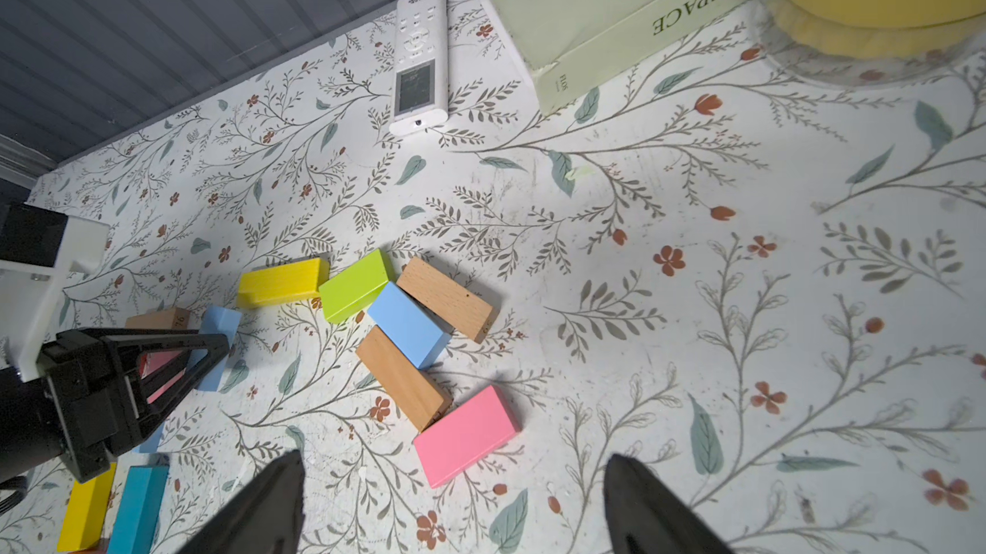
1. Regardless of apparent size in the photo, which is smaller, the green block @ column 351, row 290 or the remote control?
Options: the remote control | the green block
the green block
2. What 3D move in camera directions (left/right, up/down, forward/back) takes the plain tan wooden block @ column 419, row 397 to the position of the pink block @ column 476, row 428?
Options: 4cm right, 1cm down and 2cm back | 4cm left, 1cm down and 2cm back
4cm right, 1cm down and 2cm back
3. Quick one: in the image, is the green block @ column 351, row 290 down or up from the plain tan wooden block @ column 419, row 397?
Options: up | down
up
4. Would you say the pink block @ column 476, row 428 is closer to the viewer than the remote control, or farther from the viewer?
Options: closer | farther
closer
5. In the image, is the remote control up or down from the plain tan wooden block @ column 419, row 397?
Options: down | up
up
